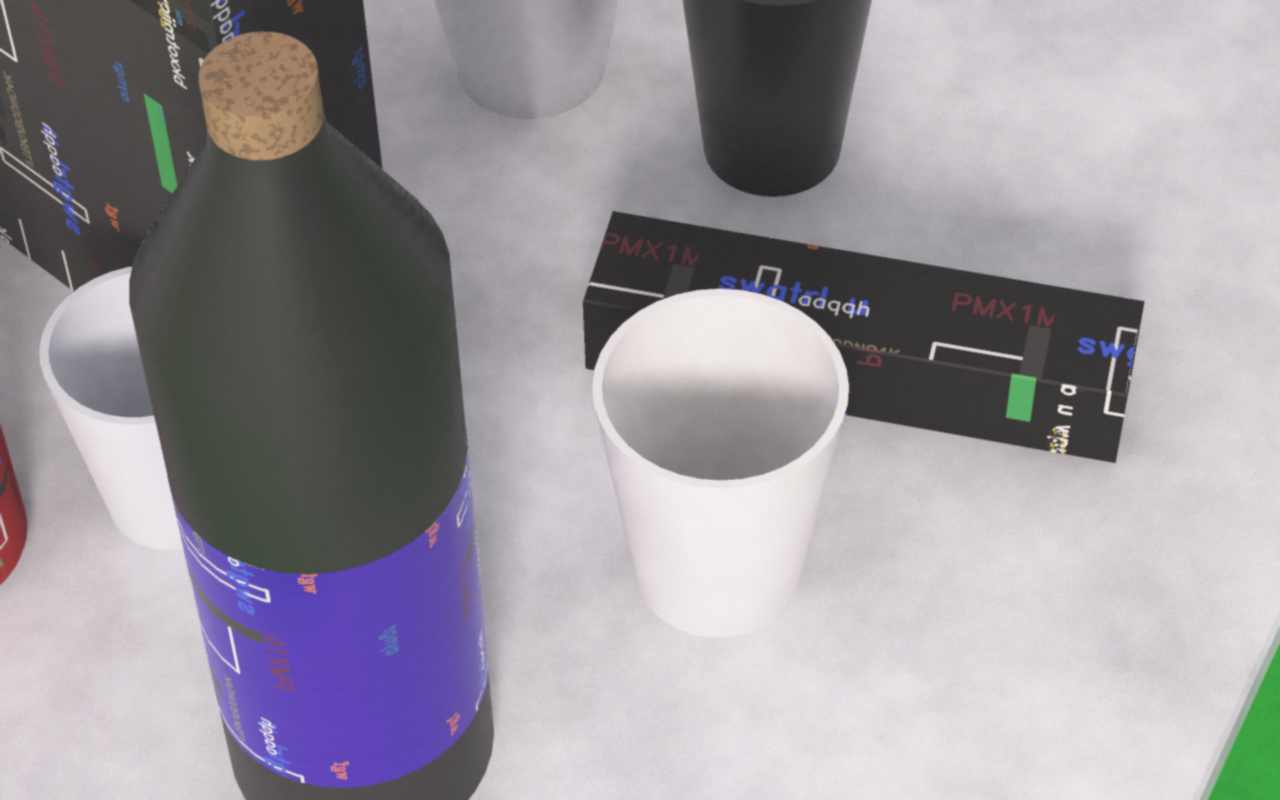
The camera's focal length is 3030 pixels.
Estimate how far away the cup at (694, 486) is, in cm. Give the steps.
Physical size ≈ 11.8 cm
Opposite edges: (660, 616), (746, 291)
Size in the image = sqrt((746 - 660)^2 + (616 - 291)^2) = 336 px
Distance = focal length * physical size / size in the image = 3030 * 11.8 / 336 = 106.4 cm
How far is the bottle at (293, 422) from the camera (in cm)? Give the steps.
Physical size ≈ 8.5 cm
Opposite edges: (158, 435), (463, 406)
Size in the image = sqrt((463 - 158)^2 + (435 - 406)^2) = 306 px
Distance = focal length * physical size / size in the image = 3030 * 8.5 / 306 = 84.2 cm
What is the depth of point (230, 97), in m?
0.759
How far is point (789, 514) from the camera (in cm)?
97.3
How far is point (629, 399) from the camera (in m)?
1.003
